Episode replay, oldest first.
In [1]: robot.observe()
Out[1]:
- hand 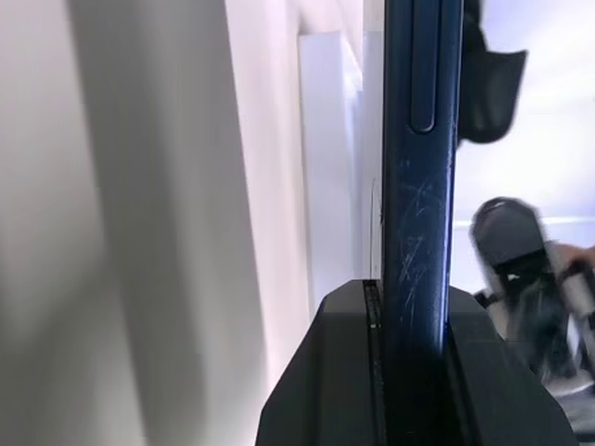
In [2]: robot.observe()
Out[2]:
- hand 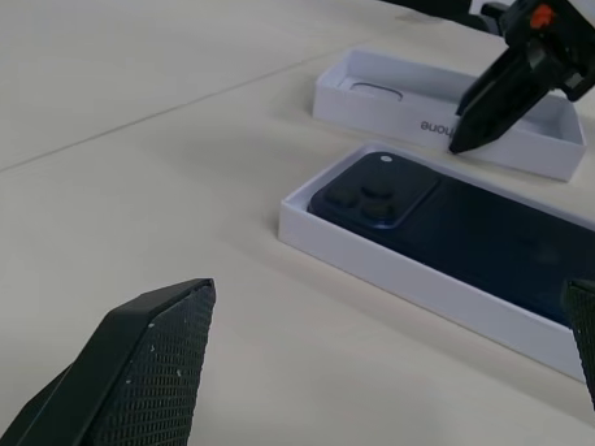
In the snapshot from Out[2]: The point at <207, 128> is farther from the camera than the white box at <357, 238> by 110 mm.
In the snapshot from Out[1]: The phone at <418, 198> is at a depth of 66 mm.
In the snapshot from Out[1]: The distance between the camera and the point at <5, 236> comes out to 76 mm.
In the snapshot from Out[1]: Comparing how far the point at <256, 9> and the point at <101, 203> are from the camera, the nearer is the point at <101, 203>.
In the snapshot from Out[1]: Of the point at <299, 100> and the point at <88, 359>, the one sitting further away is the point at <299, 100>.
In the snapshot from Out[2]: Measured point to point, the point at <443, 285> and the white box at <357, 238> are 39 mm apart.
